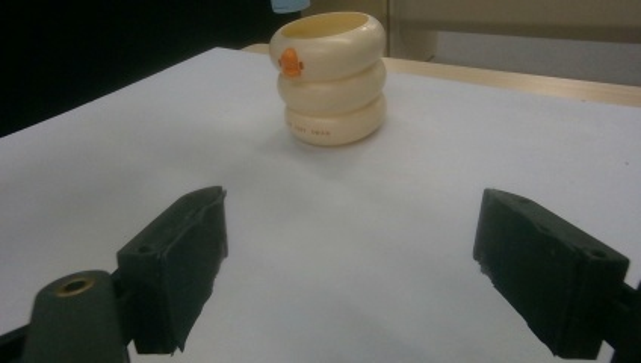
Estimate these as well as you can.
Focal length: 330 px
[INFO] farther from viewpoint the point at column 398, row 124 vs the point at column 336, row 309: the point at column 398, row 124
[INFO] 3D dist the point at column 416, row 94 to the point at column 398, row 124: 7 cm
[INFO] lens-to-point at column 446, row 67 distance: 49 cm
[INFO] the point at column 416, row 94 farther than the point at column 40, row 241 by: 11 cm
